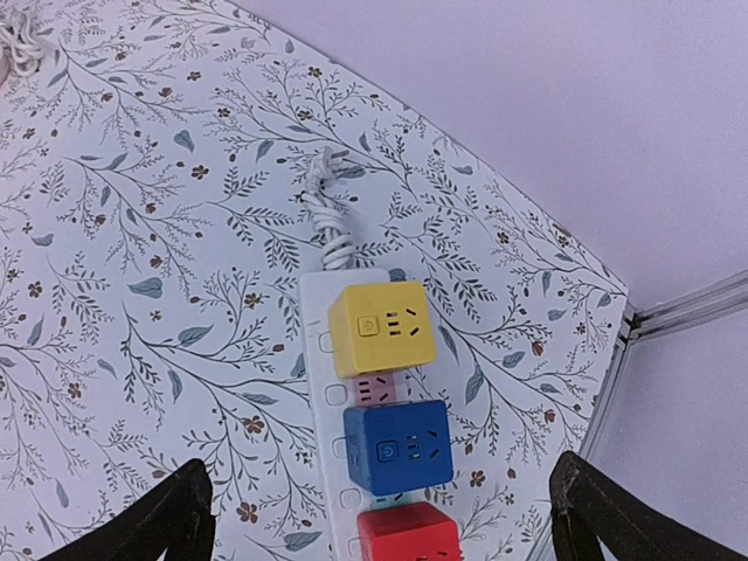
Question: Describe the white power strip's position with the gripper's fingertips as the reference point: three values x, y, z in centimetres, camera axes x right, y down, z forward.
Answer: -3.5, 3.6, 20.3

